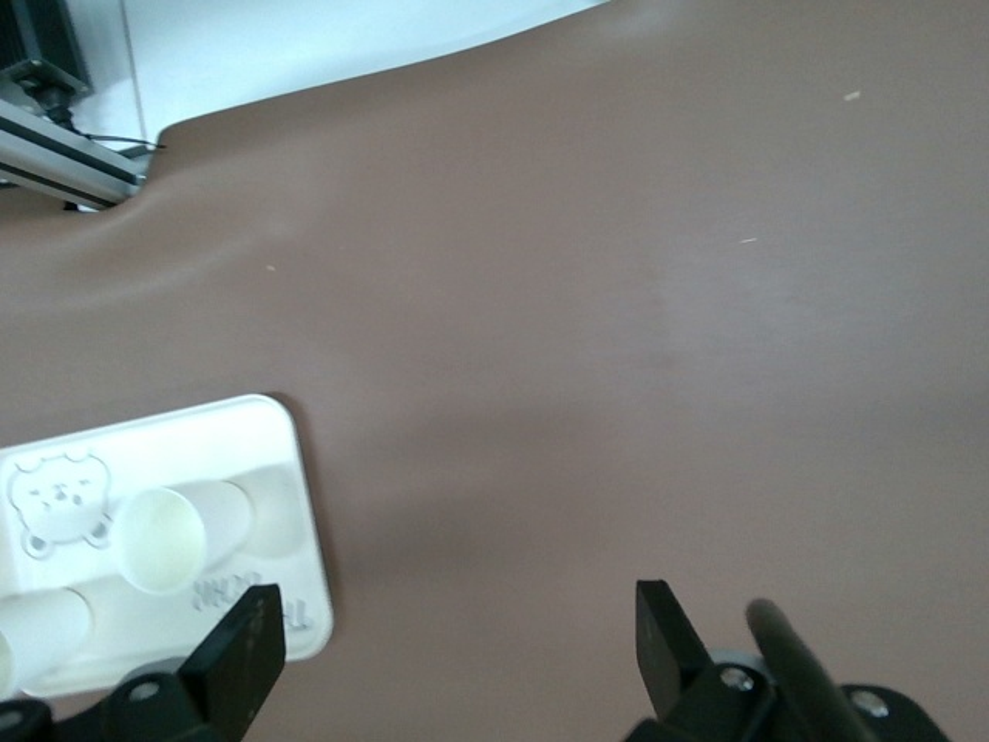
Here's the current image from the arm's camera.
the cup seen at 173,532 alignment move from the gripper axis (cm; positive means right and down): [-22.8, 9.0]
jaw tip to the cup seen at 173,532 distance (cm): 36.5
